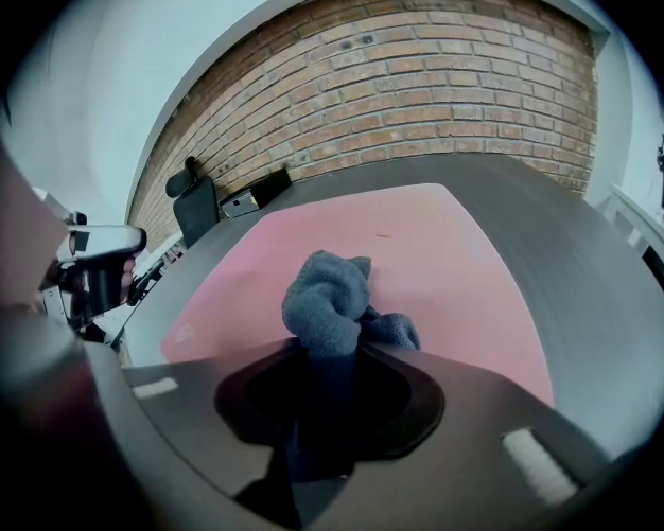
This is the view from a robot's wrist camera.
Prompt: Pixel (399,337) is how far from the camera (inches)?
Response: 3.8

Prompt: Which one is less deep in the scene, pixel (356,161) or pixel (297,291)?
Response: pixel (297,291)

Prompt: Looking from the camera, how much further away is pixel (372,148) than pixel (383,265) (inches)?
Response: 13.1

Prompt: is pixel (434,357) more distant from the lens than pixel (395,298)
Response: no

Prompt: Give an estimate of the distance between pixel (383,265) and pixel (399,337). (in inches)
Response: 3.3

